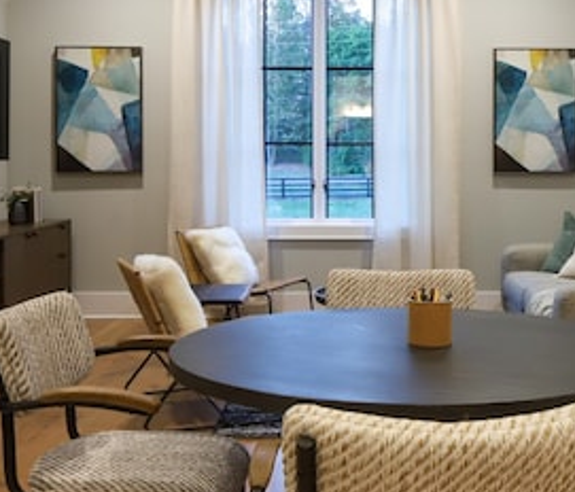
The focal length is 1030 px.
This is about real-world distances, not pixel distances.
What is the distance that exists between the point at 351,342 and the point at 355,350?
102 mm

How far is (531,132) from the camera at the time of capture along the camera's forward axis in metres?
7.59

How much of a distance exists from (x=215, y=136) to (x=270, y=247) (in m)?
0.92

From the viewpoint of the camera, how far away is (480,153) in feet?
25.1

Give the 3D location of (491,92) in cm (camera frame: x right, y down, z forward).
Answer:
(152, -115, 764)

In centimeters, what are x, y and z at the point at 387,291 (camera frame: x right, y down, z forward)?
(32, 15, 332)

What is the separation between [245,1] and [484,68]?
183 cm

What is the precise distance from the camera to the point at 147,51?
7782 millimetres

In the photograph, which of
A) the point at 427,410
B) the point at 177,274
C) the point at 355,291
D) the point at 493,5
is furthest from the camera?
the point at 493,5

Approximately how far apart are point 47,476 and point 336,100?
5904 millimetres

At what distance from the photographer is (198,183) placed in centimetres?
767

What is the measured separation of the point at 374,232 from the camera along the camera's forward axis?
25.1 feet

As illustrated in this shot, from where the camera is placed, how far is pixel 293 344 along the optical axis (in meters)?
2.34

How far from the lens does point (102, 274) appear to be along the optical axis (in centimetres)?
789

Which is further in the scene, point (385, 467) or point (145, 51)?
point (145, 51)

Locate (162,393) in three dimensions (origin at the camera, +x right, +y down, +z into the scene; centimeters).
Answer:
(-62, 74, 515)

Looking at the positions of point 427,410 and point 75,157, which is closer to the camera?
point 427,410

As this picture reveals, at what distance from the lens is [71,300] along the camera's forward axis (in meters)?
2.69

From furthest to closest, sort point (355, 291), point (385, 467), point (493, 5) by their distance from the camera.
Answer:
point (493, 5) > point (355, 291) > point (385, 467)

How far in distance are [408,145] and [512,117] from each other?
0.81 metres

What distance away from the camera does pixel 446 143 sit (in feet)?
24.6

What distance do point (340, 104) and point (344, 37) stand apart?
0.51 metres

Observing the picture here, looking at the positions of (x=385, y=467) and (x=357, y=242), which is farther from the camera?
(x=357, y=242)
